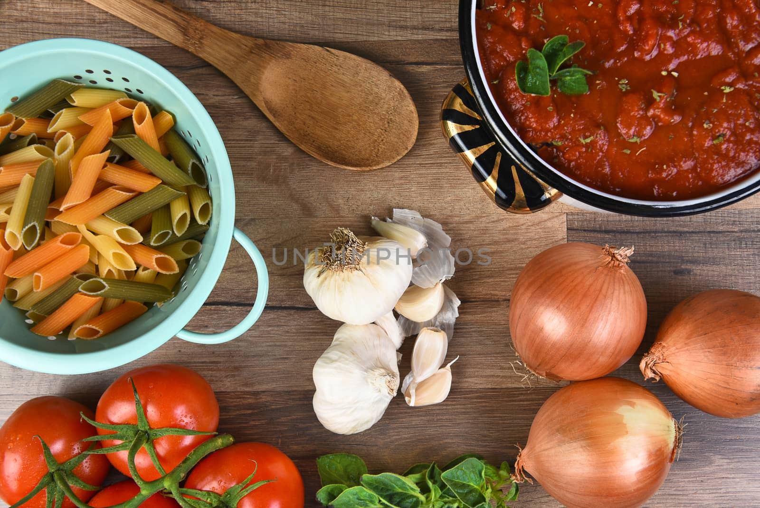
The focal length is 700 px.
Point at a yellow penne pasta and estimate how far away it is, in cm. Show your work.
Location: (18, 213)
Edge pixels: (11, 247), (28, 175)
Apparent span = √((28 − 11)² + (247 − 175)²) = 74 px
True span ≈ 4.0 cm
Depth = focal length × true span ÷ apparent span = 700 × 4.0 ÷ 74 = 37.8 cm
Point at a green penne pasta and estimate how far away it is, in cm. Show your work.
Location: (126, 289)
Edge pixels: (80, 286), (173, 295)
Apparent span = √((173 − 80)² + (295 − 286)²) = 93 px
True span ≈ 5.2 cm
Depth = focal length × true span ÷ apparent span = 700 × 5.2 ÷ 93 = 39.1 cm
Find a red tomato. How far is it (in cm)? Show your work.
Location: (161, 411)
Edge pixels: (103, 441), (211, 389)
Apparent span = √((211 − 103)² + (441 − 389)²) = 120 px
True span ≈ 7.4 cm
Depth = focal length × true span ÷ apparent span = 700 × 7.4 ÷ 120 = 43.2 cm
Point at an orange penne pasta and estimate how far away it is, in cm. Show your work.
Location: (97, 205)
Edge pixels: (56, 219), (136, 191)
Apparent span = √((136 − 56)² + (219 − 191)²) = 85 px
True span ≈ 4.7 cm
Depth = focal length × true span ÷ apparent span = 700 × 4.7 ÷ 85 = 38.7 cm
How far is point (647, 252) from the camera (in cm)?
47.7
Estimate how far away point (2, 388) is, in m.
0.46
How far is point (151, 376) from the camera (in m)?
0.43
